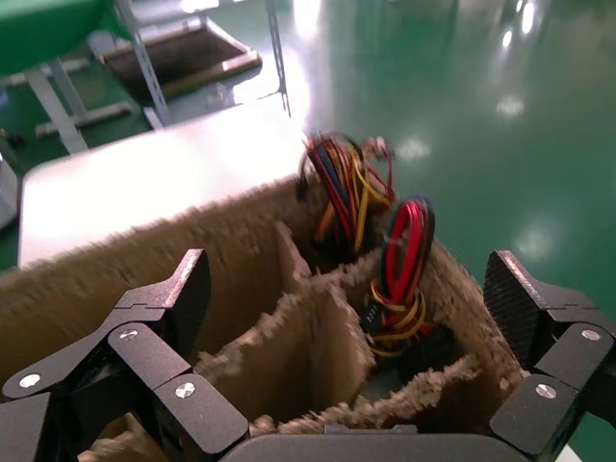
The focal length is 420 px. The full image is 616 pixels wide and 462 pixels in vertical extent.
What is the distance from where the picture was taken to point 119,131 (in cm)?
219.2

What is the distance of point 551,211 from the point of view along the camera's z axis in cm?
155.0

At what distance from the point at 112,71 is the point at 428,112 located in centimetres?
147.0

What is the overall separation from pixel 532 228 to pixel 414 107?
95.0 cm

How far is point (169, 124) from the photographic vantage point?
1509 millimetres

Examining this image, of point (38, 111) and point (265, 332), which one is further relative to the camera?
point (38, 111)

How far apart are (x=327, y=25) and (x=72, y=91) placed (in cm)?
177.6

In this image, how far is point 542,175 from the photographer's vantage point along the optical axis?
169.4cm

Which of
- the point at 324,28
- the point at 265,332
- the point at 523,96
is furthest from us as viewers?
the point at 324,28

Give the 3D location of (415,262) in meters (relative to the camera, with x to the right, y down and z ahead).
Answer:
(0.079, 0.023, 0.307)

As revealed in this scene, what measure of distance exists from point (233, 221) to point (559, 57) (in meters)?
2.725

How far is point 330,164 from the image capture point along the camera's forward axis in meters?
0.346

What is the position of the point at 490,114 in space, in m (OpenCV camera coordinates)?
(0.901, -0.577, 2.047)

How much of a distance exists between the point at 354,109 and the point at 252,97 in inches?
28.56

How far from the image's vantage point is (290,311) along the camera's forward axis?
0.320 m

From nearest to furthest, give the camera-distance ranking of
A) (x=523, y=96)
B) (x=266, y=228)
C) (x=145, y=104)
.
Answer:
(x=266, y=228) < (x=145, y=104) < (x=523, y=96)

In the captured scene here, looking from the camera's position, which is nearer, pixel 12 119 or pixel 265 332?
pixel 265 332

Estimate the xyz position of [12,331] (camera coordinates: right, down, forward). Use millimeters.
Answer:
(-244, 83, 350)

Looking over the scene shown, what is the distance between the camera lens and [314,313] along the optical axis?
33.7 cm

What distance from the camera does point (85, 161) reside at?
91.5 cm

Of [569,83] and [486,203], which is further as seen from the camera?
[569,83]

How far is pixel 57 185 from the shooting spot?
0.864 meters

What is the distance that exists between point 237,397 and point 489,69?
100.15 inches
